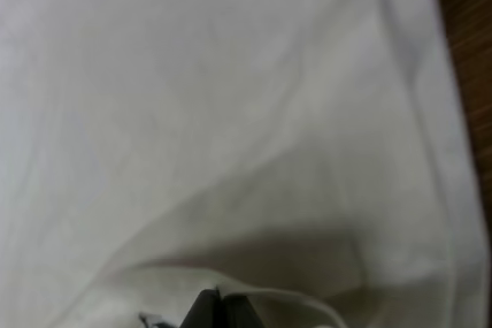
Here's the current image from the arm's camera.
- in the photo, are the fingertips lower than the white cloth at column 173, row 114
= Yes.
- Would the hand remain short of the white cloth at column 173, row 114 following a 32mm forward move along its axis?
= Yes.
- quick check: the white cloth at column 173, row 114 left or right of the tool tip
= left
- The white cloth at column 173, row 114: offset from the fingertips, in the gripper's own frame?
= 19mm to the left, then 32mm up, then 65mm forward.
